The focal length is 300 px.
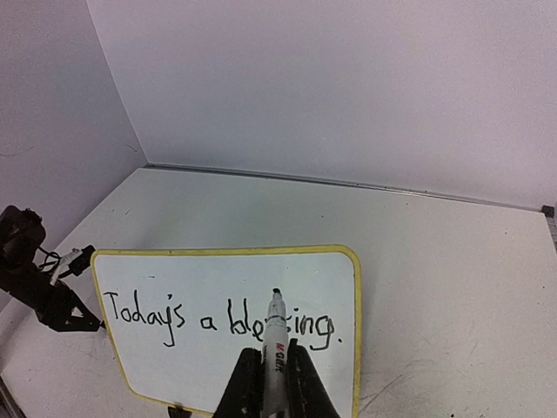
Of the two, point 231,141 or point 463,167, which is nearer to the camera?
point 463,167

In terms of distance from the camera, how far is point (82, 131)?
73.2 centimetres

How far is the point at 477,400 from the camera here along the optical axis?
0.256 m

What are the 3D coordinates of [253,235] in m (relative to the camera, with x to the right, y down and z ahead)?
(-0.035, 0.049, 0.565)

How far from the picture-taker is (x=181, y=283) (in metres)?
0.269

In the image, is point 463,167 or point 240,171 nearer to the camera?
point 463,167

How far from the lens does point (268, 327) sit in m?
0.112

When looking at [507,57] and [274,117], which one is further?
[274,117]

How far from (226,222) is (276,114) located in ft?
0.854

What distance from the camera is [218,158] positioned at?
81.3cm

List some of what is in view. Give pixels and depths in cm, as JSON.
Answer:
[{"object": "whiteboard", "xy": [218, 274], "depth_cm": 25.7}, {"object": "white marker", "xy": [276, 335], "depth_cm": 10.3}]

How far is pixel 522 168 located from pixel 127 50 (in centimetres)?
99.6

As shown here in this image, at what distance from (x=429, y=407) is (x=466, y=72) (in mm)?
509

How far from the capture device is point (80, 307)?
0.380 meters

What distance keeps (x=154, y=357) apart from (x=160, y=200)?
0.495m

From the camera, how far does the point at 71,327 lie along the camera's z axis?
0.361m

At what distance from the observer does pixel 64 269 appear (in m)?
0.378

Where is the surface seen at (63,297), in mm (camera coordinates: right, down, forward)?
(-305, 128, 352)
